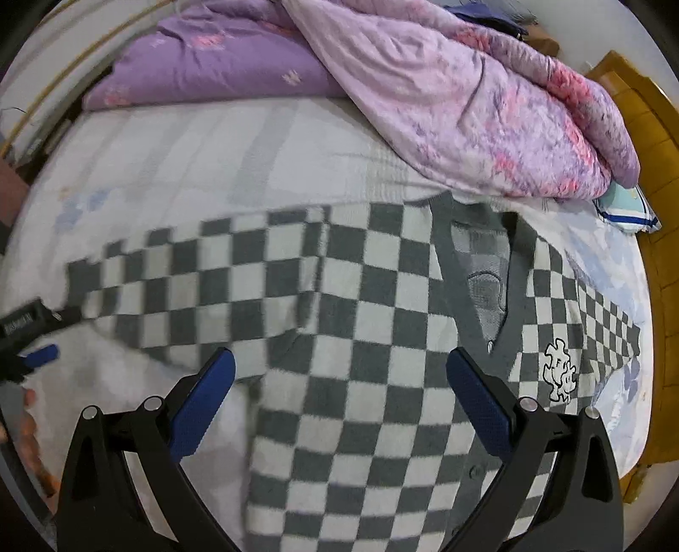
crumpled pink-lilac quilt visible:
yes
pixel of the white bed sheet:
209,163
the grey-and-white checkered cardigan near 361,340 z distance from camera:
29.8 centimetres
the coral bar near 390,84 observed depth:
no coral bar in this image
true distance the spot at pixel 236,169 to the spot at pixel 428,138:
32.9 centimetres
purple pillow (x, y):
212,68
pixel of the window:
can't see any window
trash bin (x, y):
trash bin not visible
